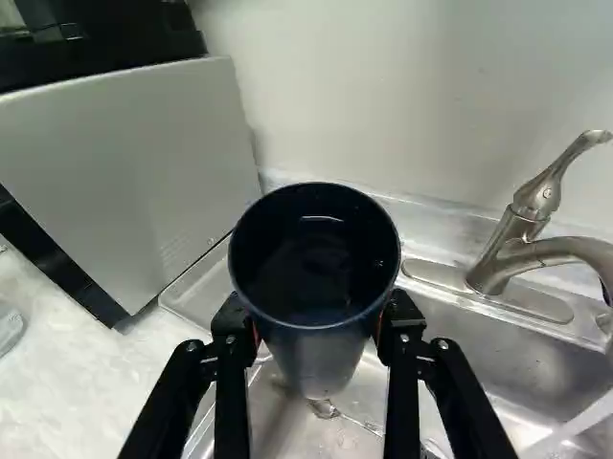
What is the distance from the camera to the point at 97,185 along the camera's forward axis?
264 millimetres

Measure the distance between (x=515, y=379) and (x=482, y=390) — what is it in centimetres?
46.1

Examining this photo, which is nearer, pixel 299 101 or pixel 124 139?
pixel 124 139

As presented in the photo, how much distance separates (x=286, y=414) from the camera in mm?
423

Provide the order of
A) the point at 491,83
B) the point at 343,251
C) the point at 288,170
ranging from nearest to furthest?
the point at 343,251 < the point at 491,83 < the point at 288,170

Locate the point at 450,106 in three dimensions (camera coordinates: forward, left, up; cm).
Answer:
(34.8, -20.9, 20.2)

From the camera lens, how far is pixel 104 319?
0.31 metres

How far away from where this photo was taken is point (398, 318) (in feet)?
0.41

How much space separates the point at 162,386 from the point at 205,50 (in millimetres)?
490

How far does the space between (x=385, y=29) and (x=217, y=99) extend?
10.98 inches

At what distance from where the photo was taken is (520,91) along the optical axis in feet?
0.99

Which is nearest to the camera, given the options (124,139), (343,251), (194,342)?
(194,342)

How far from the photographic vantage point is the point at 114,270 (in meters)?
0.31

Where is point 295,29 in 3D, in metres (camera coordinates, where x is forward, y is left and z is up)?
(0.376, 0.032, 0.348)

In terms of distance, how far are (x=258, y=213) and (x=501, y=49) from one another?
1.294 feet

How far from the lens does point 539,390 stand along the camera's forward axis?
1.269ft

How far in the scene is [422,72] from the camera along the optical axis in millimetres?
338

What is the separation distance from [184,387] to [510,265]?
1.250 ft

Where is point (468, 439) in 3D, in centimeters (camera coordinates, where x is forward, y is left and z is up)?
(8.3, -5.8, -7.6)

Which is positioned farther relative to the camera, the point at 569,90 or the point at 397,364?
the point at 569,90

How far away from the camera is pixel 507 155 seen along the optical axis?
1.159 ft

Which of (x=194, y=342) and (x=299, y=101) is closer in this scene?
(x=194, y=342)

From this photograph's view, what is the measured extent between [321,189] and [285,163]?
44.9cm
